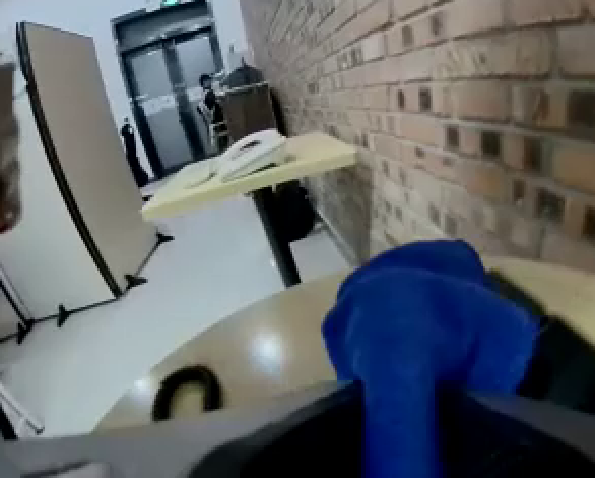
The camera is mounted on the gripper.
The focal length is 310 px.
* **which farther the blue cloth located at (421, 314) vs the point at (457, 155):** the point at (457, 155)
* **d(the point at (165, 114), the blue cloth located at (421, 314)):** 235.4 inches
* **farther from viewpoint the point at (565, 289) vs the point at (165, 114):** the point at (165, 114)
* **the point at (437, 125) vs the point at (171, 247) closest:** the point at (437, 125)
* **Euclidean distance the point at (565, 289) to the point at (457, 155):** 12.0 inches
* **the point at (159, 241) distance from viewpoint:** 115.2 inches
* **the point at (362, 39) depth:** 26.9 inches
